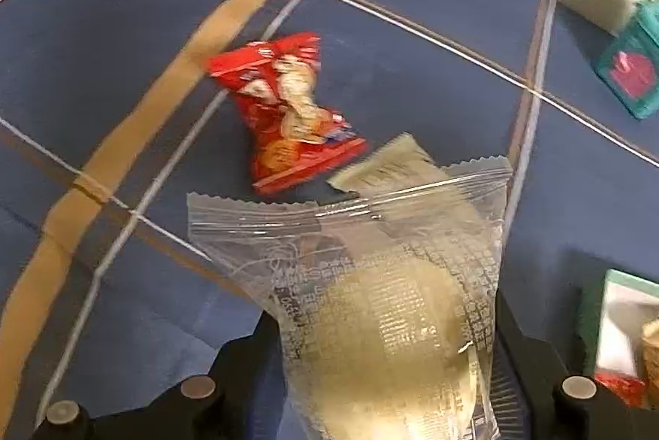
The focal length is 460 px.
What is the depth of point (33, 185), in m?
0.211
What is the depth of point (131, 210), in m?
0.224
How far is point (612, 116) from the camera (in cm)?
36.5
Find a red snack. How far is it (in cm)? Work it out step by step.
Position in the image: (303, 139)
Opposite edges: (262, 41), (314, 175)
Apparent size = √((314 - 262)² + (175 - 41)²) = 144 px
Real size ≈ 8.2 cm
Distance from the camera = focal length · real size / apparent size = 460 · 8.2 / 144 = 26.2 cm
